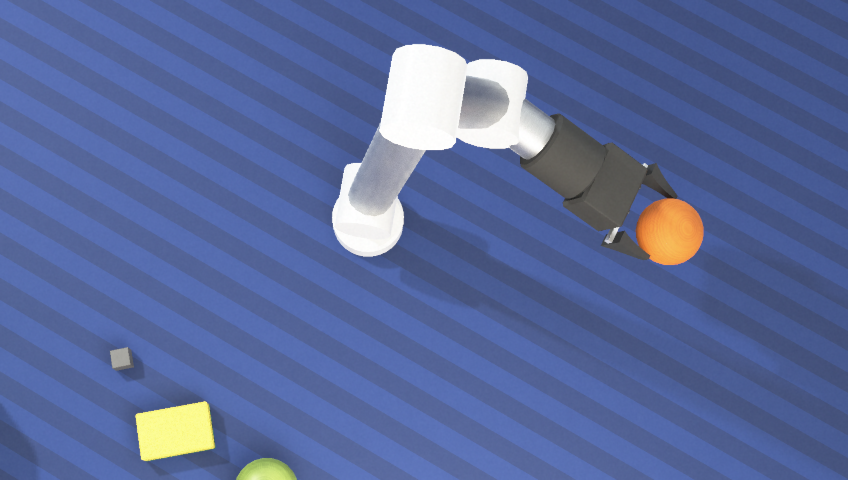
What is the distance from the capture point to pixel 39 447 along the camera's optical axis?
1.508 meters

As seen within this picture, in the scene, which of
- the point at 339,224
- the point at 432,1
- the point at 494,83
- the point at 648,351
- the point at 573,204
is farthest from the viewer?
the point at 432,1

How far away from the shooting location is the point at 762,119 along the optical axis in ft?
5.429

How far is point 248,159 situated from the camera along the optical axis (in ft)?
5.291

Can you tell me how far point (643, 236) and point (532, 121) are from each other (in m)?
0.199

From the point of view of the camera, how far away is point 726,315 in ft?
5.197

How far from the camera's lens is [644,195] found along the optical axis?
1621mm

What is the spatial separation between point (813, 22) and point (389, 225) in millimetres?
701

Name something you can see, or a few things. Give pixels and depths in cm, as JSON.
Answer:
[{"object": "sponge", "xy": [175, 431], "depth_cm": 149.3}]

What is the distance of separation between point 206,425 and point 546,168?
54.3cm

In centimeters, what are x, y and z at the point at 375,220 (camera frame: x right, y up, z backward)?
(-5.9, 2.4, -145.7)

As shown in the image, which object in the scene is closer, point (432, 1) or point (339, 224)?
point (339, 224)

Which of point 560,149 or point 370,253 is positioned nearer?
point 560,149

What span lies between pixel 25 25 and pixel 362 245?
0.570 meters

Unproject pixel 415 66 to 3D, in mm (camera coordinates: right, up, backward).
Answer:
(-8, 160, -1094)

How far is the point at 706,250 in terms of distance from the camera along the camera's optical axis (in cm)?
160.5

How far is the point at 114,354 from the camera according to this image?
151.8cm

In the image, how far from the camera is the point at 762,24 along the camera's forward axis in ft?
5.546
